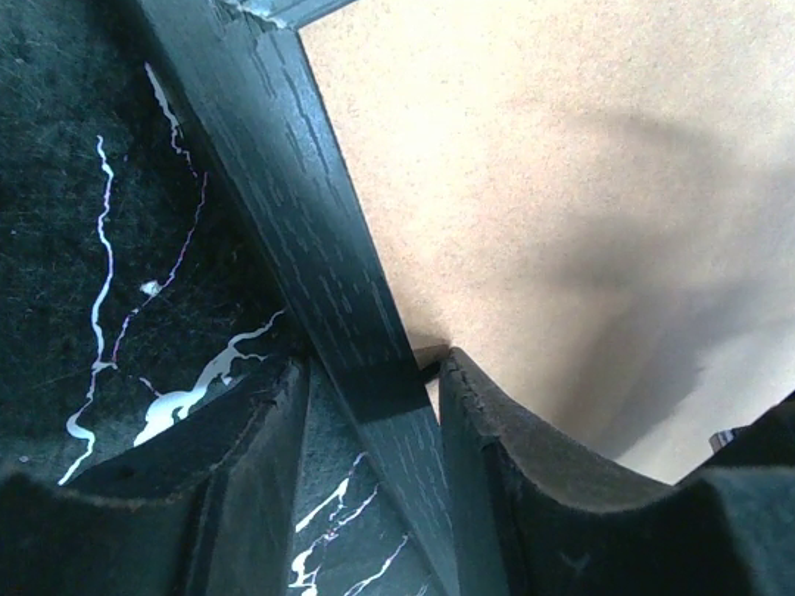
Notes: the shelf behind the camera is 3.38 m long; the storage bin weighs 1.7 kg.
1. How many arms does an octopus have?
Eight
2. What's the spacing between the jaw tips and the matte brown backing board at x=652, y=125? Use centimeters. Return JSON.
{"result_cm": 8.5}
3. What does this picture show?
It shows a gripper's dark fingers straddling the edge of a dark frame with a tan panel, which lies on a black surface with white veins.
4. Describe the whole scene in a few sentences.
Two dark gripper fingers reach in from the bottom of the view, on either side of a dark frame bar with a wood-grain texture. To the right of the bar is a flat tan panel with soft shadows across it. To the left is a dark surface with white, vein-like streaks that resembles marble.
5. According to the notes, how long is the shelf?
3.38 m
